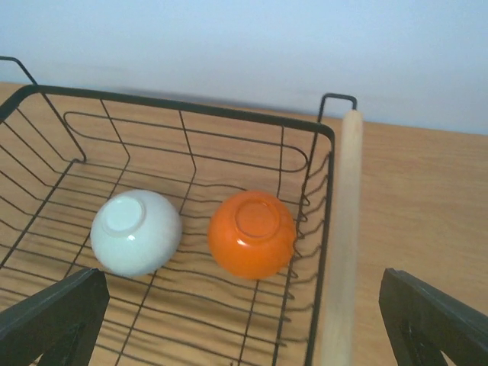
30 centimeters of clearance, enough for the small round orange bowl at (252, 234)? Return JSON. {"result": true}
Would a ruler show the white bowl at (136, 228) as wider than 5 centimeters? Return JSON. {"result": true}
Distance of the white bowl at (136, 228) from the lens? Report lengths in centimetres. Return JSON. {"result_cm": 35.7}
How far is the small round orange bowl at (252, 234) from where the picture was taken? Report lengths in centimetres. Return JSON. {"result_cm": 34.5}
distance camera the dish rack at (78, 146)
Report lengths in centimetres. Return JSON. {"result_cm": 51.2}
